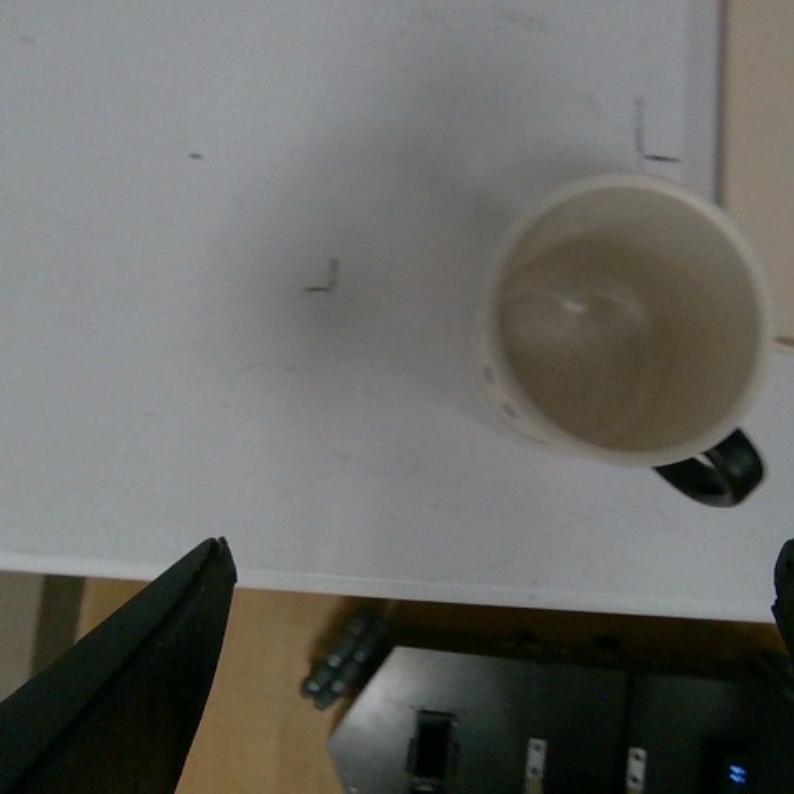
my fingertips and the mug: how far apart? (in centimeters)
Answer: 22 centimeters.
